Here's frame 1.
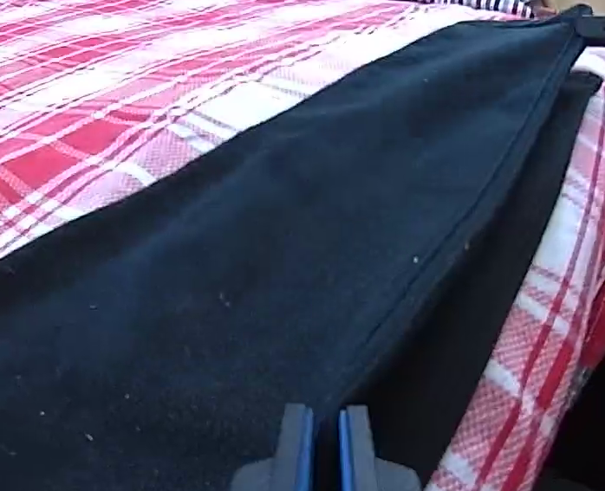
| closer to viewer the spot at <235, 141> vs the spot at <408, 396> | The spot at <408, 396>. |
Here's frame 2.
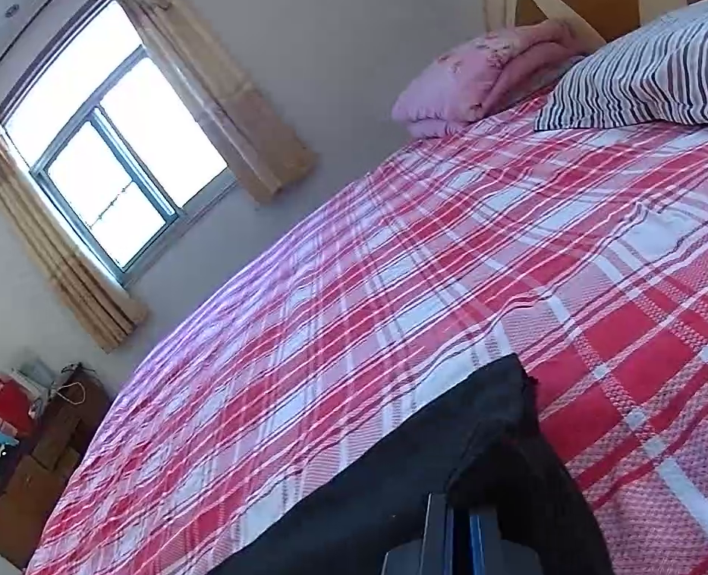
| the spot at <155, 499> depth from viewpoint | 0.555 m. |
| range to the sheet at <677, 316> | 0.168 m. |
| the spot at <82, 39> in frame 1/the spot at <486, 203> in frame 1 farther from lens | The spot at <82, 39> in frame 1. |
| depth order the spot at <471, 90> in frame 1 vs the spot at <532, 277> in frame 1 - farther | The spot at <471, 90> in frame 1. |
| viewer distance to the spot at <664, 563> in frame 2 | 0.096 m. |
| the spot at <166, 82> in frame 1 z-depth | 0.350 m. |
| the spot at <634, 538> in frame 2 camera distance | 0.110 m. |
